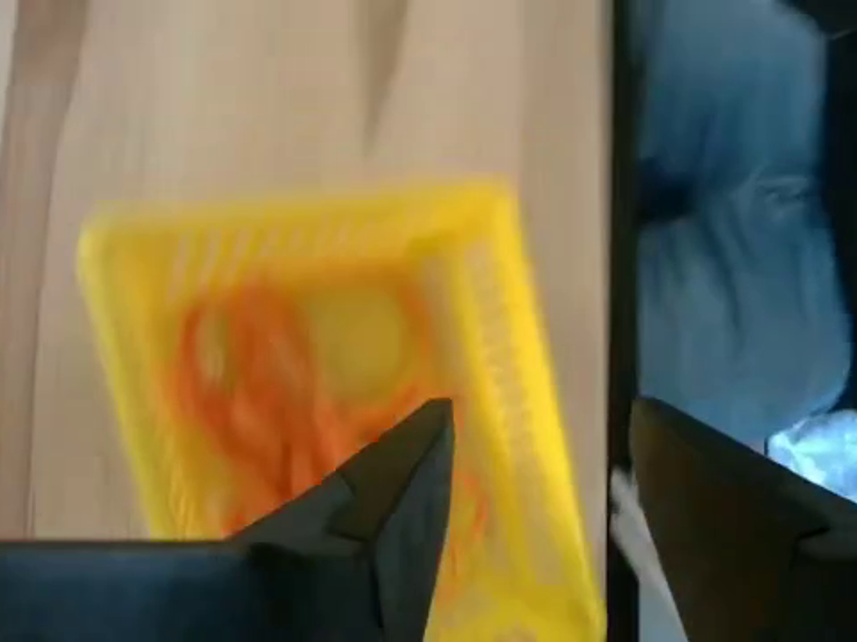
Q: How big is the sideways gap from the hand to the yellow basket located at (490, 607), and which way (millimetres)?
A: left by 13 millimetres
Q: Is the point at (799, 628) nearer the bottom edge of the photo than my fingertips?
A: yes
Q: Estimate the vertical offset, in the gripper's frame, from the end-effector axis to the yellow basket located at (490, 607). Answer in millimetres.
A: down by 113 millimetres
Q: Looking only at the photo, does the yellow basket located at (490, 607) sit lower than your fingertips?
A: yes
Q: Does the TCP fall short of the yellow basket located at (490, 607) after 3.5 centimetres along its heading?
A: yes
